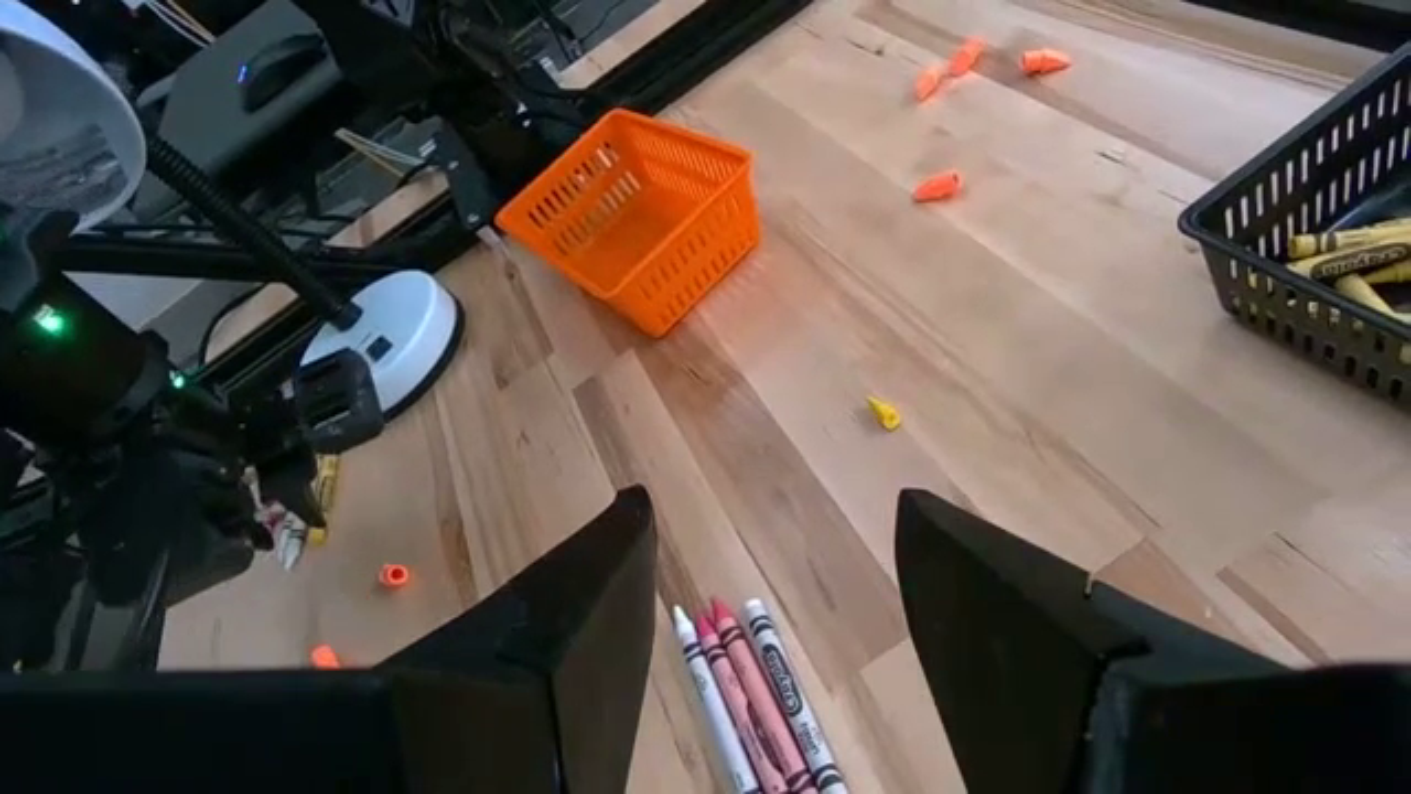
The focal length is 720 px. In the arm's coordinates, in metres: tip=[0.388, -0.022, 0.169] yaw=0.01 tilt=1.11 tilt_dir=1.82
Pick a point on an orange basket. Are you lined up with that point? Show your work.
Orange basket: pixel (636, 210)
Spot straight below the gripper: (987, 768)
Error right in the picture ≈ -0.148 m
Error up in the picture ≈ 0.363 m
Picture right, in the arm's axes = (cos(yaw), sin(yaw)) = (cos(0.01), sin(0.01)) = (1.000, 0.010)
Picture up, in the arm's axes = (-sin(yaw), cos(yaw)) = (-0.010, 1.000)
Move = error right · picture right + error up · picture up = -0.148 · (1.000, 0.010) + 0.363 · (-0.010, 1.000) = (-0.152, 0.362) m
Goal = tip + move = (0.388, -0.022) + (-0.152, 0.362) = (0.236, 0.340) m
Length of the move = √((-0.152)² + 0.362²) = 0.393 m
Lined up (within 0.02 m)? 0.393 ≥ 0.02, so no
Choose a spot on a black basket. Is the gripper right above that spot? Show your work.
Black basket: pixel (1323, 232)
Spot straight below the gripper: (987, 768)
Error right in the picture ≈ 0.166 m
Error up in the picture ≈ 0.162 m
Picture right, in the arm's axes = (cos(yaw), sin(yaw)) = (cos(0.01), sin(0.01)) = (1.000, 0.010)
Picture up, in the arm's axes = (-sin(yaw), cos(yaw)) = (-0.010, 1.000)
Move = error right · picture right + error up · picture up = 0.166 · (1.000, 0.010) + 0.162 · (-0.010, 1.000) = (0.164, 0.164) m
Goal = tip + move = (0.388, -0.022) + (0.164, 0.164) = (0.552, 0.142) m
Length of the move = √(0.164² + 0.164²) = 0.232 m
Lined up (within 0.02 m)? 0.232 ≥ 0.02, so no
